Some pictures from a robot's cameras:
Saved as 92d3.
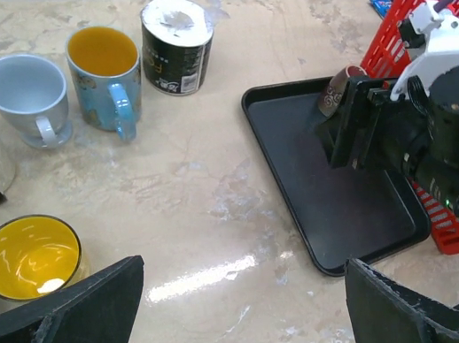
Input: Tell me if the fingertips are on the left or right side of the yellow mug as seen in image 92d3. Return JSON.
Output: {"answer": "right"}
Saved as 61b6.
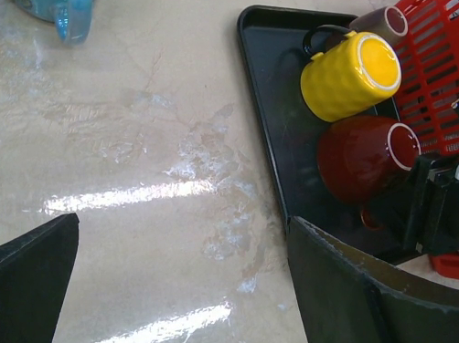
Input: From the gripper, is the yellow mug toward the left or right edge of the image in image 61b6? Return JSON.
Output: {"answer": "right"}
